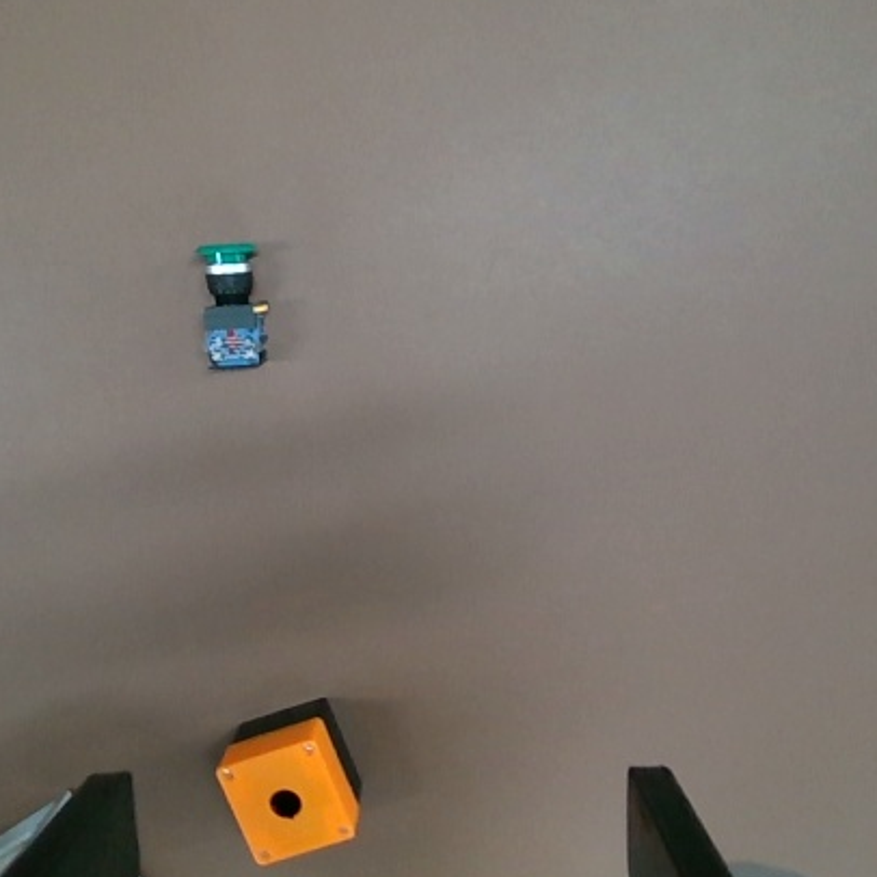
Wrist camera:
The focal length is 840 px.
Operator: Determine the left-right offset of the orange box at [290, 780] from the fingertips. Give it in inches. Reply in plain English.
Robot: Just about 3.3 in to the left.
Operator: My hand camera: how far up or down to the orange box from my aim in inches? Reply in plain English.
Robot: I'd say 7.6 in down.
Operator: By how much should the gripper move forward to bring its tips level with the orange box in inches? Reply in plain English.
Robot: Around 15.1 in forward.
